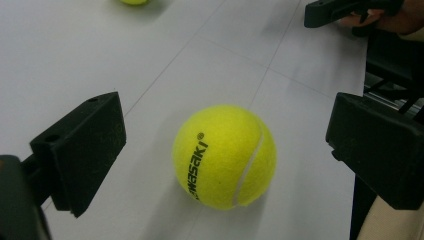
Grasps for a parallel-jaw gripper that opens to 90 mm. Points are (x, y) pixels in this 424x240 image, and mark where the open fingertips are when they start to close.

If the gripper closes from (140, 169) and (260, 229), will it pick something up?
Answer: No

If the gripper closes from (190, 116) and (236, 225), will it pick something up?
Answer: Yes

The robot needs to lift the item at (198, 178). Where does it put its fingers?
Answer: [[164, 128], [281, 195]]

